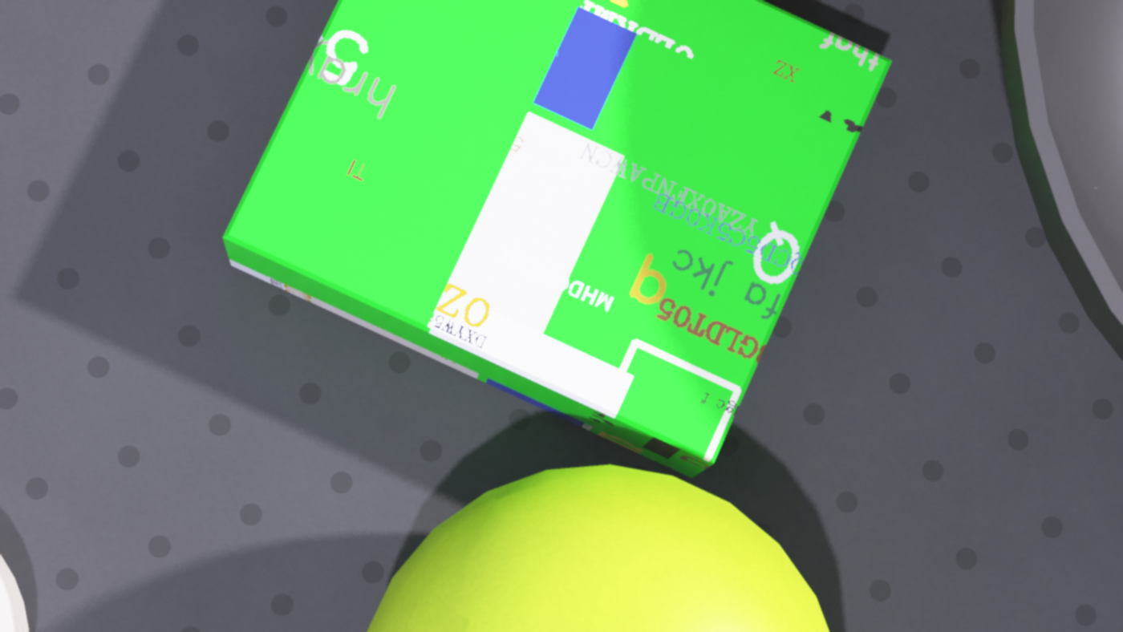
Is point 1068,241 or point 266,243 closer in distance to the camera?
point 1068,241

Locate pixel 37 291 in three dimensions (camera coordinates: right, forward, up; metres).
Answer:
(-0.094, 0.446, 0.004)

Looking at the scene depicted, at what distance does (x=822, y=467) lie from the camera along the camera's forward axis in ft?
1.49

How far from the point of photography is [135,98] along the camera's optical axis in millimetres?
453

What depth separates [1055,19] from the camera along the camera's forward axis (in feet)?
1.44

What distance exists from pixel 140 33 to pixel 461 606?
137mm

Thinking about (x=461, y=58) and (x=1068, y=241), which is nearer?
(x=1068, y=241)

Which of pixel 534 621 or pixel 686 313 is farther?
pixel 686 313

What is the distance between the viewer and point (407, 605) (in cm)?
38.9

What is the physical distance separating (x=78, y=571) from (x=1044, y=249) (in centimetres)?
18.6

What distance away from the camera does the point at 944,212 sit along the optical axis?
46.2 cm

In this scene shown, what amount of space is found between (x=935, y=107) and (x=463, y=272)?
3.99 inches

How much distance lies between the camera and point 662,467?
0.45 m

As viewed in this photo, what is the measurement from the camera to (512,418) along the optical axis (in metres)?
0.45

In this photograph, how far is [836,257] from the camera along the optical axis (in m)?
0.46

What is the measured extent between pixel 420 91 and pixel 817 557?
0.11 m

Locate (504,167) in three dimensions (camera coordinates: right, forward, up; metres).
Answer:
(-0.010, 0.427, 0.026)

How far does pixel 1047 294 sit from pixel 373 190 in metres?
0.13

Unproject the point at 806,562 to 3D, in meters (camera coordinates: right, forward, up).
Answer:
(0.044, 0.450, -0.045)

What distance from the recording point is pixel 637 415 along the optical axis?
422 millimetres

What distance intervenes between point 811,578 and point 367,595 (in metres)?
0.08
